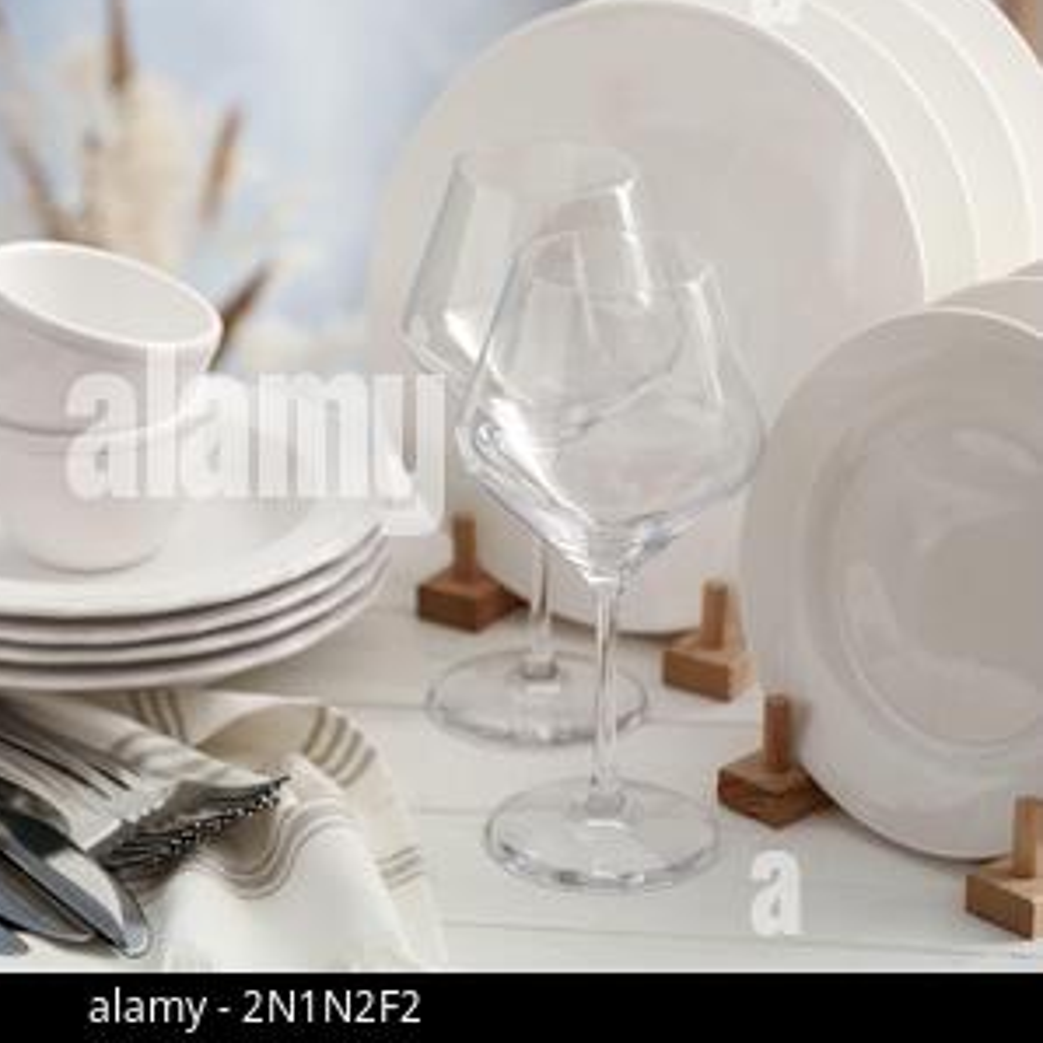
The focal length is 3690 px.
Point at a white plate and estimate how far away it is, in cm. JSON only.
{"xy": [708, 183], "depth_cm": 137.9}
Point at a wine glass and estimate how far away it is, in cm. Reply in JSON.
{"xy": [607, 498], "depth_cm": 121.1}
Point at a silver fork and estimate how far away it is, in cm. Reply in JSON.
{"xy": [68, 775], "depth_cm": 126.9}
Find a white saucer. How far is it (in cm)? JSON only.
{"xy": [19, 586], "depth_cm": 135.2}
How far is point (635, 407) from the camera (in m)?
1.212
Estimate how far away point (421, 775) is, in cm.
130.6
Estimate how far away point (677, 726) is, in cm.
133.5
